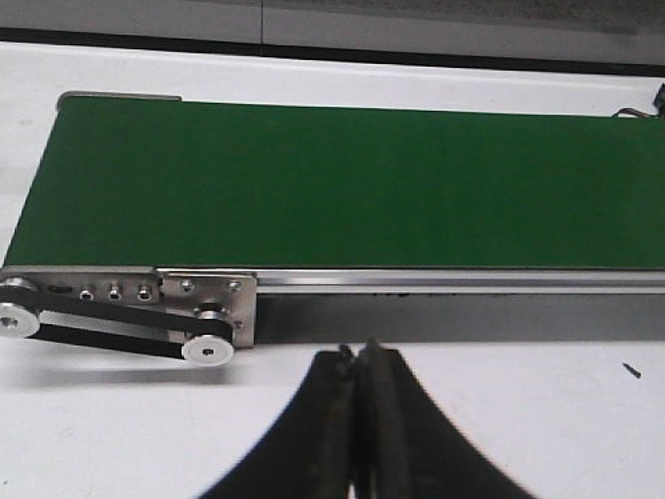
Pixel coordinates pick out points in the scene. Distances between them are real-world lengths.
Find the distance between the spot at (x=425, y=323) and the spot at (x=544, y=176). I get 12.4 centimeters.
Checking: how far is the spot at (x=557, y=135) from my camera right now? It's roughly 45.9 centimeters from the lens.
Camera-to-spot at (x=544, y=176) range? 42.7 centimeters, roughly.
